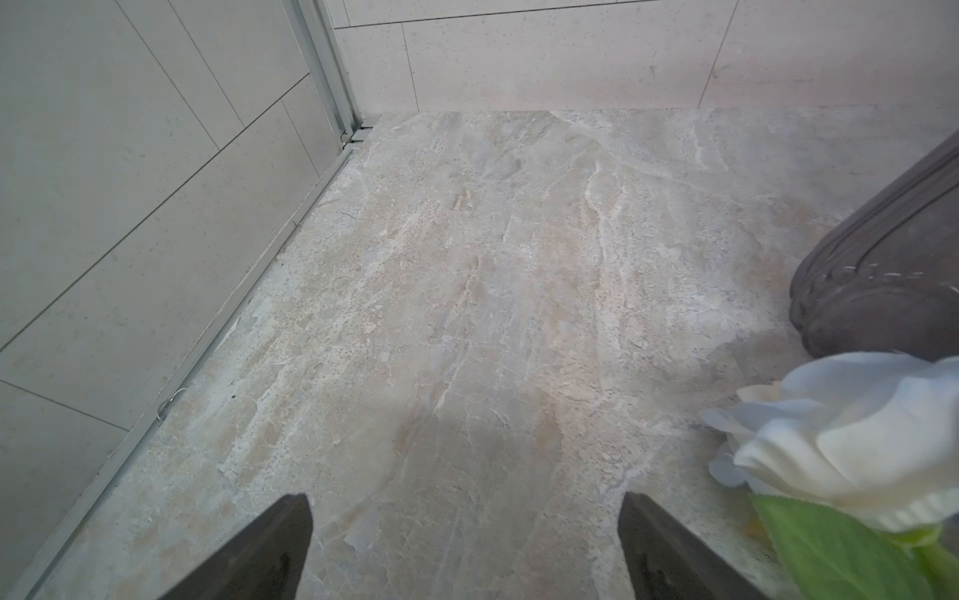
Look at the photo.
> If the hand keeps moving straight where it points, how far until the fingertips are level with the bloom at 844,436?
1.5 cm.
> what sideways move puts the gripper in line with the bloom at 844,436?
11.8 cm to the right.
